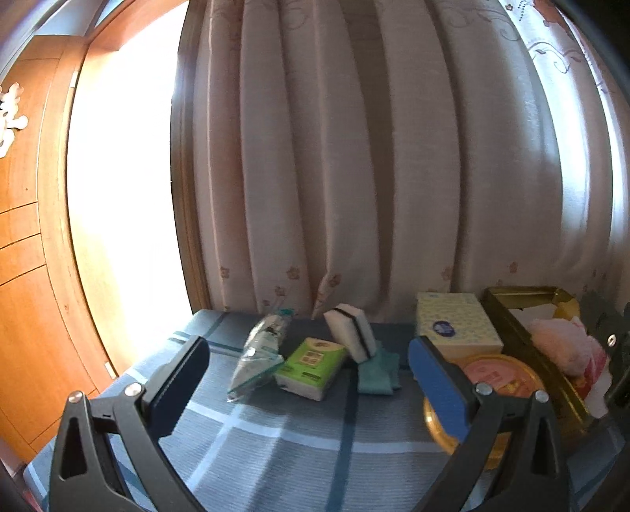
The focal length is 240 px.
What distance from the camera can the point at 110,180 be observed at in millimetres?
619

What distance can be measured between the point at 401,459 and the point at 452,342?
0.385 ft

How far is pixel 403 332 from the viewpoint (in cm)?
30.2

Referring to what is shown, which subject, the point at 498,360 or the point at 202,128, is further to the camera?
the point at 202,128

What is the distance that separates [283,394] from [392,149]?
0.299m

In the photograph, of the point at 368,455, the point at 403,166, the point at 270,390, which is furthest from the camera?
the point at 403,166

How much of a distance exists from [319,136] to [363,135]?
0.057 metres

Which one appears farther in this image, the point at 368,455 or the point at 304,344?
the point at 304,344

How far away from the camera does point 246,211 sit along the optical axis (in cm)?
29.8

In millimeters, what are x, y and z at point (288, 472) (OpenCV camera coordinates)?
(-15, 151, 132)

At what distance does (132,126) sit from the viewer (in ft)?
1.529

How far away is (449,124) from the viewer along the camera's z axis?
0.211 metres

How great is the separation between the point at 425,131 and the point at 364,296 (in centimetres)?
23.4

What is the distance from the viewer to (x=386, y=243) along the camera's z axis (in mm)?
300

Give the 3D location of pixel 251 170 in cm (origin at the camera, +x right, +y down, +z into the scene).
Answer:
(-7.1, -12.3, 27.5)

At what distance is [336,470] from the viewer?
0.132m

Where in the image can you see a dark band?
(360,335)

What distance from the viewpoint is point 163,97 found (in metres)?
0.359
